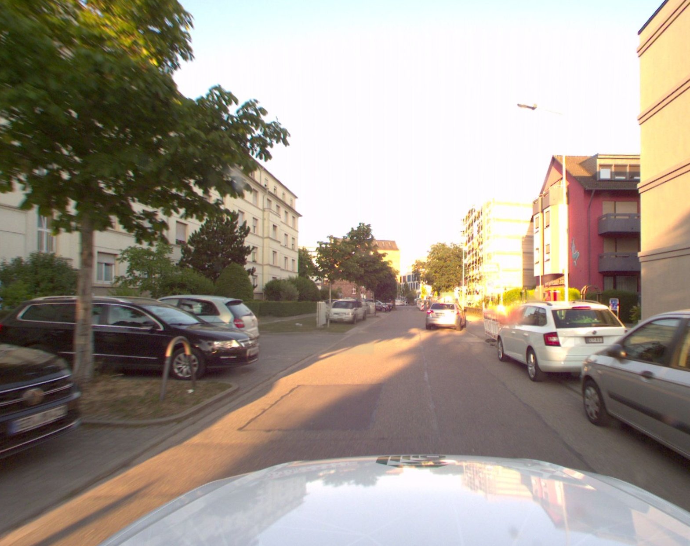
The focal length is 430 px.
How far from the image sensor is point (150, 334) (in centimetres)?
825

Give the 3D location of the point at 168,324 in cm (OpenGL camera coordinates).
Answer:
(-327, -97, -860)

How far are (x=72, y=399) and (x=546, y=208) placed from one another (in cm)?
3623

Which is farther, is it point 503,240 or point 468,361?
point 503,240

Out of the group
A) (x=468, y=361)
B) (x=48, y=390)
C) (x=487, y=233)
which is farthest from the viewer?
(x=487, y=233)

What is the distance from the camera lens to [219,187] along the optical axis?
7.09m

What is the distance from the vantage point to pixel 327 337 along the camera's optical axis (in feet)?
50.1

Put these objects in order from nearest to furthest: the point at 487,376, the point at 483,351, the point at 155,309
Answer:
1. the point at 487,376
2. the point at 155,309
3. the point at 483,351

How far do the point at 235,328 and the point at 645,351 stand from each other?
758cm

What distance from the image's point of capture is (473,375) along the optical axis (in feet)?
25.9

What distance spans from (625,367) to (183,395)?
19.1 feet

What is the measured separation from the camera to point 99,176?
6.20 metres

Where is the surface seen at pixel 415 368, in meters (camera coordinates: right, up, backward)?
(1.50, -1.98, -8.73)

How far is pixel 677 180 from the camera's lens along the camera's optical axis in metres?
14.2

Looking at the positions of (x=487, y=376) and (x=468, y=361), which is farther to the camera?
(x=468, y=361)

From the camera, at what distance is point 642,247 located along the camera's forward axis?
53.7ft

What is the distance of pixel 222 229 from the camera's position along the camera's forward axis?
3050 cm

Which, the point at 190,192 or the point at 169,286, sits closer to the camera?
the point at 190,192

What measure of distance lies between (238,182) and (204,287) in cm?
1891

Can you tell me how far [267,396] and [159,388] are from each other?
5.26 ft

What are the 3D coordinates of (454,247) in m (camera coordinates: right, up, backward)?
(16.85, 3.71, -63.26)

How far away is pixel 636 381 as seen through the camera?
3.83 metres

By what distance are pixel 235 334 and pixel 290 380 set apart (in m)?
1.47
